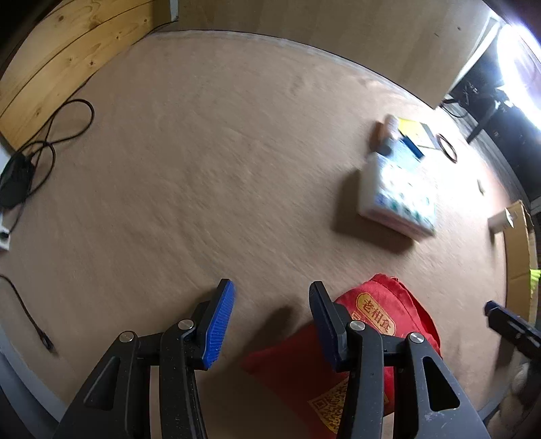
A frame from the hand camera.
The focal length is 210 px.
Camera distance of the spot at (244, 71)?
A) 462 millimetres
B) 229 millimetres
B
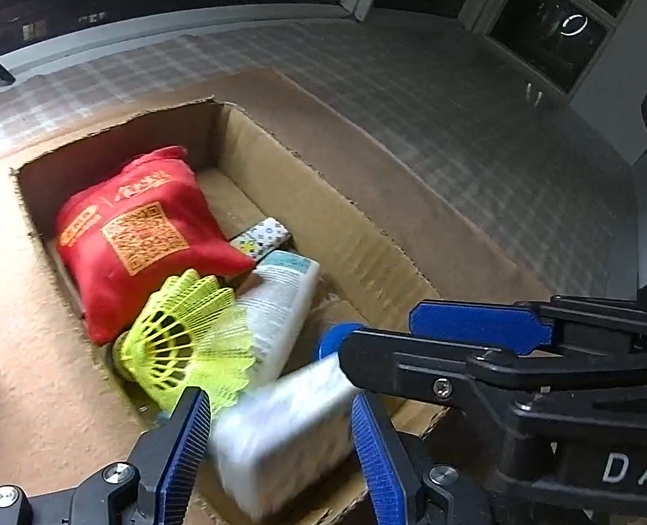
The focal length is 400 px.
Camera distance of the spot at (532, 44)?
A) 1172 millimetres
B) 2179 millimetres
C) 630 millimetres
A
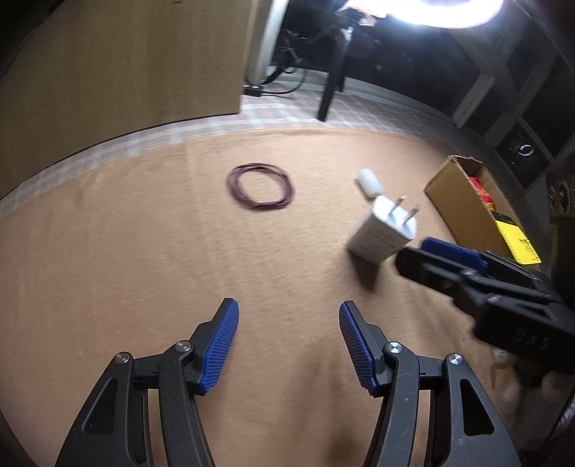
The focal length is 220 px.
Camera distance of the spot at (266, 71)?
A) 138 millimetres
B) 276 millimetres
B
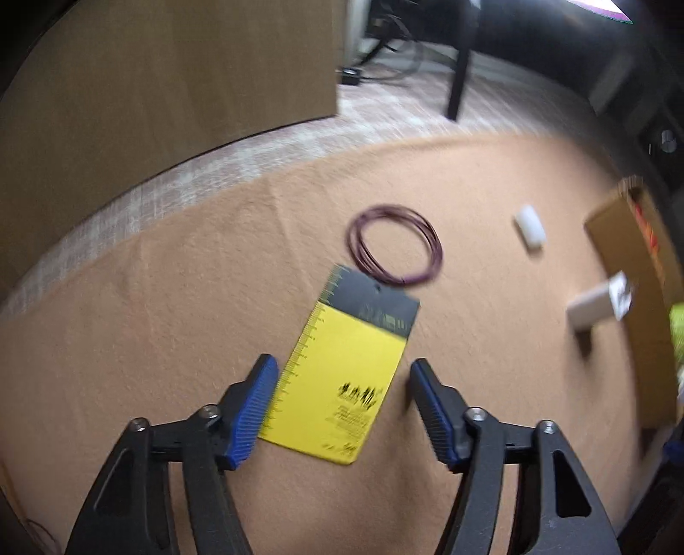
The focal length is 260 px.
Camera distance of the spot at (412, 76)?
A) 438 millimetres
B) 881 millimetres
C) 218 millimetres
C
